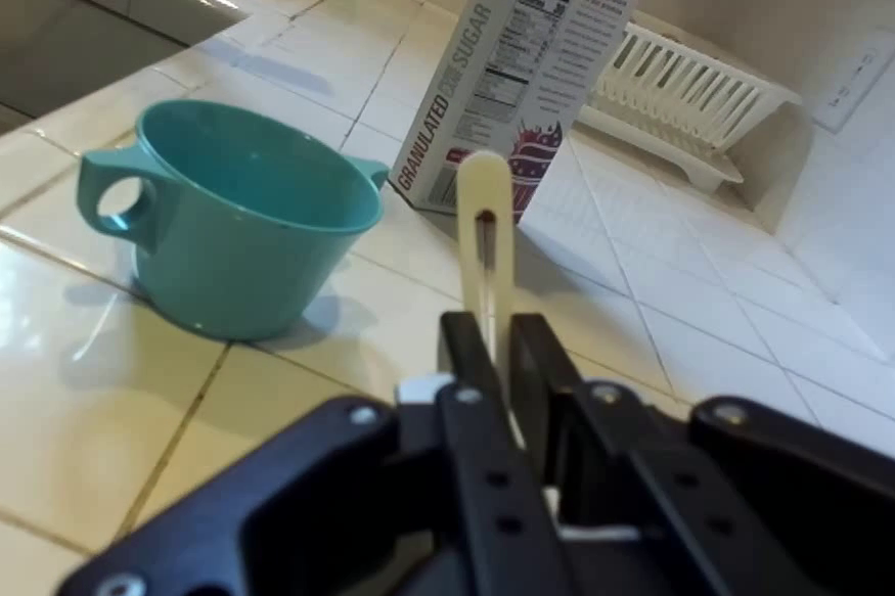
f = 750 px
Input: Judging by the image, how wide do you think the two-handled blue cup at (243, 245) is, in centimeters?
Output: 9.2 cm
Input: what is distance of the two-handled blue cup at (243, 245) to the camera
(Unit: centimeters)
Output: 25.0 cm
